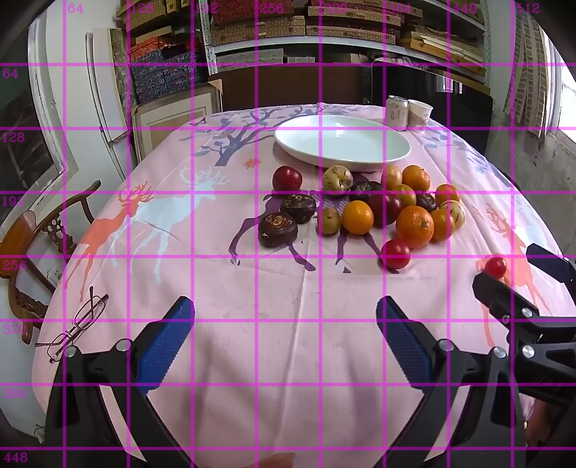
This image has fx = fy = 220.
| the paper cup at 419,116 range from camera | 0.438 meters. |
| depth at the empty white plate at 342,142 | 0.405 meters. |
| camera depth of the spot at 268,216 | 0.238 meters. |
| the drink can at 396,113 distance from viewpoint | 0.453 meters. |
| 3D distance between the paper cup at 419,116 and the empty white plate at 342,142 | 0.272 meters. |
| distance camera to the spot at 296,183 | 0.279 meters. |
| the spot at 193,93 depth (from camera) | 1.022 meters. |
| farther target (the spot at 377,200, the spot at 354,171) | The spot at 354,171. |
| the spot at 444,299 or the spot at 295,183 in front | The spot at 444,299. |
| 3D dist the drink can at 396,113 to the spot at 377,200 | 0.403 meters. |
